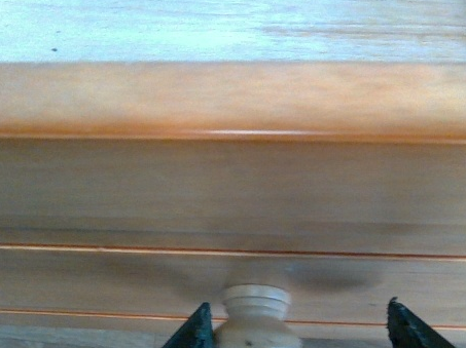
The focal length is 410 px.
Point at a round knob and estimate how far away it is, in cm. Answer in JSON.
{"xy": [256, 326], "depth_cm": 9.5}
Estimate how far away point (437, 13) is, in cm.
20.8
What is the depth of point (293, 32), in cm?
20.7
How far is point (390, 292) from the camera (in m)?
0.10
